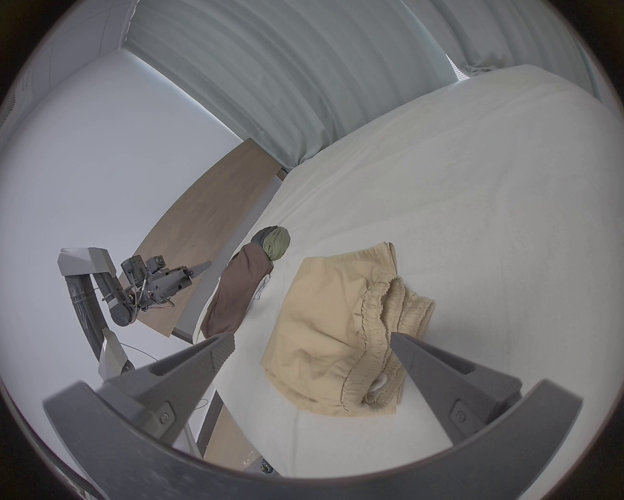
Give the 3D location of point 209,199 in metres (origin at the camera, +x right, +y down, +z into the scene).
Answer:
(-0.658, -0.331, 0.957)

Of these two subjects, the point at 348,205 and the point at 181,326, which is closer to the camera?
the point at 348,205

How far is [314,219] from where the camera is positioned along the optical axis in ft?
1.730

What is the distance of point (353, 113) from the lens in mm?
896

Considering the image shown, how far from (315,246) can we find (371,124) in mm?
877

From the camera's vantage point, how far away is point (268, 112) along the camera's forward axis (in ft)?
3.363

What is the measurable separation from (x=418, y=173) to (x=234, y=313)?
62.1 cm

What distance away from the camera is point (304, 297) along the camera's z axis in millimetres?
305

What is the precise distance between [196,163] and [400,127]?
1.264 m

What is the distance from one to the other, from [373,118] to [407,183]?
3.024 feet

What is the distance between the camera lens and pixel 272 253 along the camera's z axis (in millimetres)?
565

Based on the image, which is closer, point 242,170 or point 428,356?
point 428,356

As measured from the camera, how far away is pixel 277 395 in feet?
0.776

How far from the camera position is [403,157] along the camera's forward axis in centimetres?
39.5

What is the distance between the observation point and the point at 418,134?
1.350ft

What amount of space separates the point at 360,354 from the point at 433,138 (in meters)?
0.541

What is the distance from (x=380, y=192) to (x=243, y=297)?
48.8 centimetres

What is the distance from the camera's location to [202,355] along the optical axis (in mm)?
61

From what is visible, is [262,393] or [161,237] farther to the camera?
[161,237]

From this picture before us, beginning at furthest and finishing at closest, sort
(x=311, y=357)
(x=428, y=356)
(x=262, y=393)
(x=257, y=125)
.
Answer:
(x=257, y=125) > (x=262, y=393) > (x=311, y=357) > (x=428, y=356)

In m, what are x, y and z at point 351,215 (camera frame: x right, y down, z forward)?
(0.098, -0.084, 0.401)

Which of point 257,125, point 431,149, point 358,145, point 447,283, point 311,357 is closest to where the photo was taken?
point 447,283

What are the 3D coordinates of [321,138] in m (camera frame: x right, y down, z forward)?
(0.073, -0.813, 1.093)
